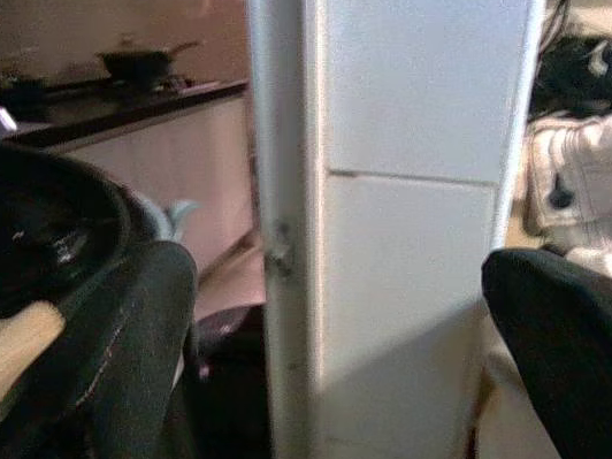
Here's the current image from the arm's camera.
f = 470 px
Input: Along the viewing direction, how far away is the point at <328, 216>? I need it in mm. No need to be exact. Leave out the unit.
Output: 384
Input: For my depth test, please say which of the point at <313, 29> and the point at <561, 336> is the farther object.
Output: point at <313, 29>
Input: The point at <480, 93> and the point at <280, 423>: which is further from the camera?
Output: point at <280, 423>
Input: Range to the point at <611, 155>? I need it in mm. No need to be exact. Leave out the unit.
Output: 323
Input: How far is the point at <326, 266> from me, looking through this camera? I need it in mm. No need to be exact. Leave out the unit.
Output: 407
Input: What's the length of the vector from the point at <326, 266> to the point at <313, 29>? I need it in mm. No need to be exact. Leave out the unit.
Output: 191
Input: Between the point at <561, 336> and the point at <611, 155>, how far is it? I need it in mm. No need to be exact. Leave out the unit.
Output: 306
